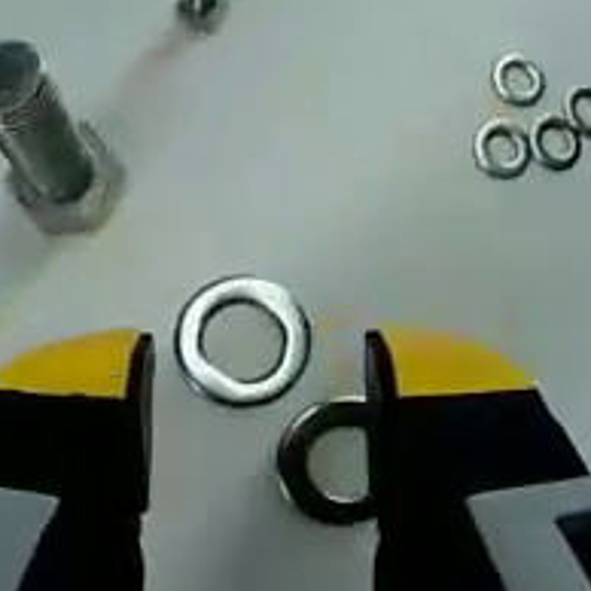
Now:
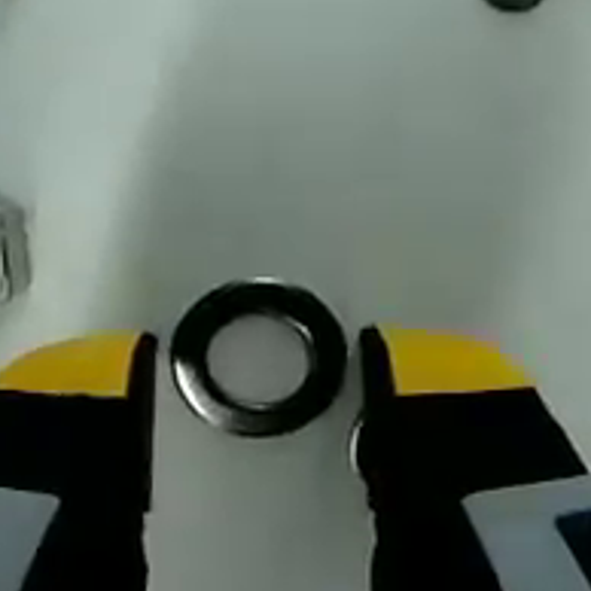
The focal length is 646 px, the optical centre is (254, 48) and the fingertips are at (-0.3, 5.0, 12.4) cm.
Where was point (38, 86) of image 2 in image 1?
[171, 110]
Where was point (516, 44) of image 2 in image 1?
[490, 200]
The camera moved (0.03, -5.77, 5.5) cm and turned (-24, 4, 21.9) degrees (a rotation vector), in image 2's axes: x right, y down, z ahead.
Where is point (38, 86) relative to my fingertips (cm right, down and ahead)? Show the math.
In image 1: (171, 110)
Lens distortion: small
With the camera's turn undone = (171, 110) rotated by (24, -4, -21.9) degrees = (98, -124)
Parallax in y = -124 - 86 = -210 px
Pixels from centre = -124 - 48 = -172 px
Depth = (focal length × move down - pixels from centre × move ahead) / parallax = (646 × (-5.77) - (-172) × 5.5) / (-210) = (-3727.42 - (-946)) / (-210) = -2781.42 / (-210) = 13.2 cm
Right of the camera ≈ -4.6 cm
Down from the camera ≈ 0.8 cm
From the fingertips = (right, down, depth) - fingertips = (-4.6, 0.8, 13.2) - (-0.3, 5.0, 12.4) = (-4.3, -4.2, 0.8) cm
Is that point where the fingertips would close? no
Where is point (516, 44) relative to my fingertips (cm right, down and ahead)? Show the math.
In image 1: (490, 200)
Lens distortion: large, but it has little effect on this depth
With the camera's turn undone = (490, 200) rotated by (24, -4, -21.9) degrees = (432, -159)
Parallax in y = -159 - 44 = -203 px
Pixels from centre = -159 - 48 = -207 px
Depth = (focal length × move down - pixels from centre × move ahead) / parallax = (646 × (-5.77) - (-207) × 5.5) / (-203) = (-3727.42 - (-1138.5)) / (-203) = -2588.92 / (-203) = 12.8 cm
Right of the camera ≈ 5.5 cm
Down from the camera ≈ -0.1 cm
From the fingertips = (right, down, depth) - fingertips = (5.5, -0.1, 12.8) - (-0.3, 5.0, 12.4) = (5.8, -5.1, 0.4) cm
Is that point where the fingertips would close? no
